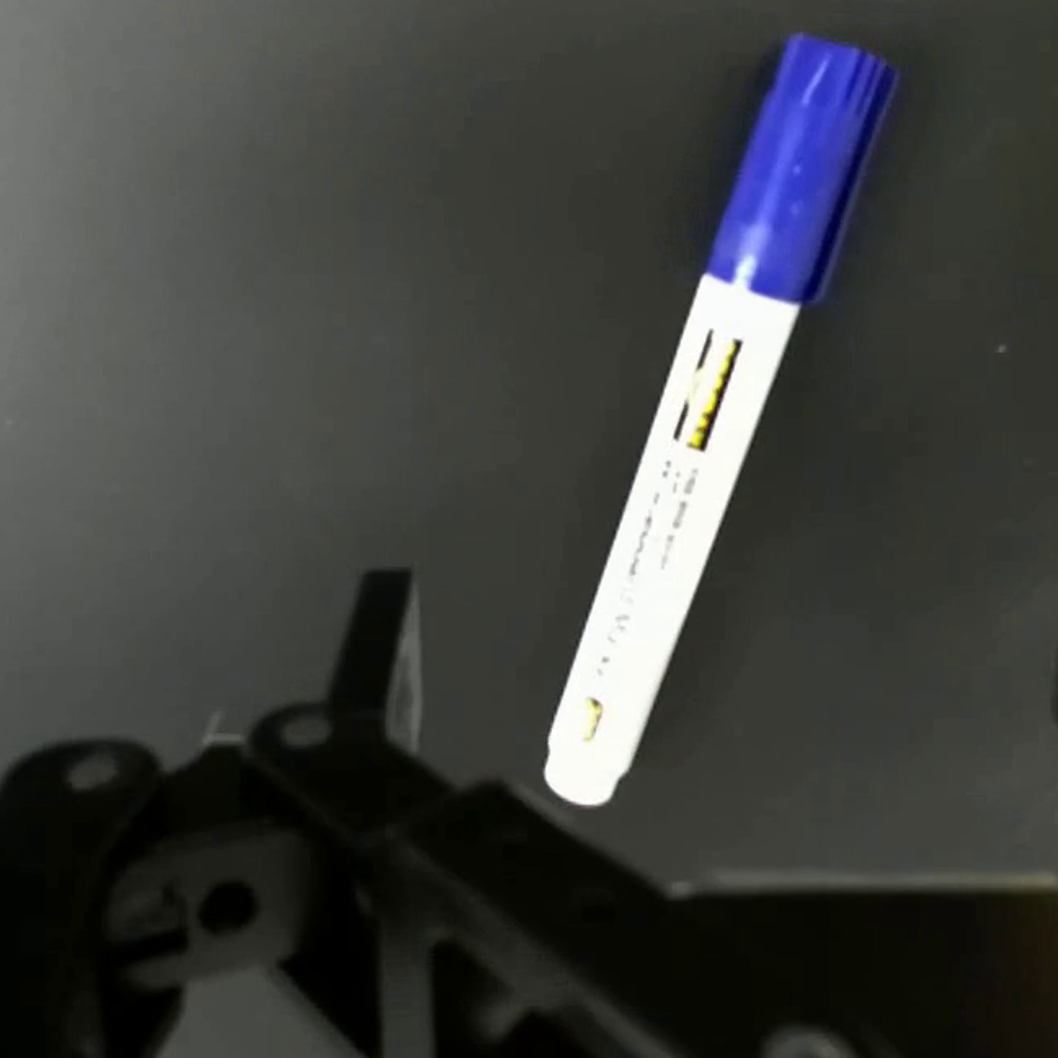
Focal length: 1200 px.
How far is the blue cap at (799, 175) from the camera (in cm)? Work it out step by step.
Physical size ≈ 3.6 cm
Edge pixels: (760, 292), (843, 46)
Size in the image = √((843 - 760)² + (292 - 46)²) = 260 px
Distance = focal length · physical size / size in the image = 1200 · 3.6 / 260 = 16.6 cm
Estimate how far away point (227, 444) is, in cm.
20.1
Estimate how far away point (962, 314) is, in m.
0.20
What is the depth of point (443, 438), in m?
0.20
